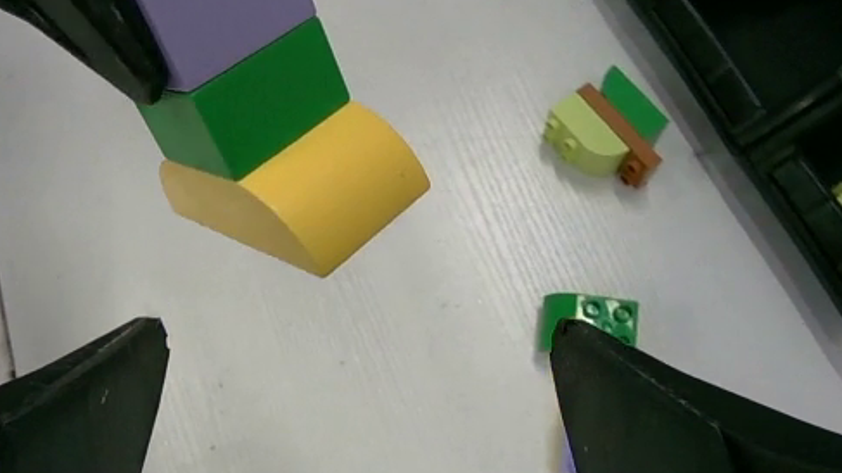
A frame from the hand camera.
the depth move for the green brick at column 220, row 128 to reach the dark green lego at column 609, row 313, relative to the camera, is farther
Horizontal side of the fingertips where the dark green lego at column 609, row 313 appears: right
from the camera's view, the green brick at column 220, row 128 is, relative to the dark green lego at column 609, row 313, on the left.
